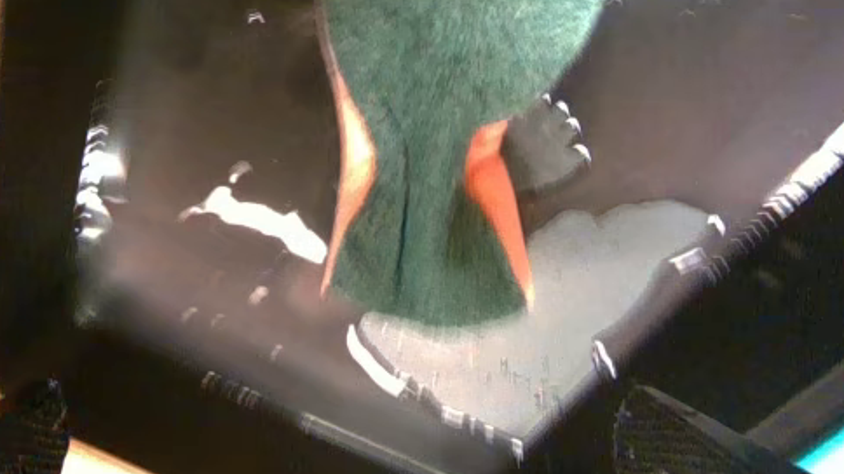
The alignment correction needed for the sponge seen at 462,0 in the tool frame is 22 mm to the right and 62 mm up.
The along-axis distance from the fingertips to the sponge seen at 462,0 works out to 36 mm.
